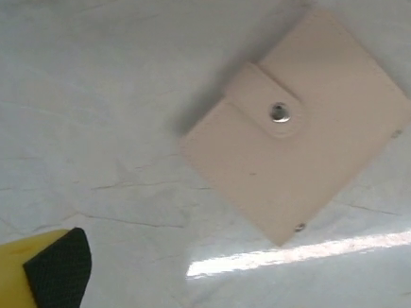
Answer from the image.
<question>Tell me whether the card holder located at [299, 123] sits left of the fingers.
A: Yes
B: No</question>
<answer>B</answer>
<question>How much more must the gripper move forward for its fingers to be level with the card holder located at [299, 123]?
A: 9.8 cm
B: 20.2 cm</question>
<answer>A</answer>
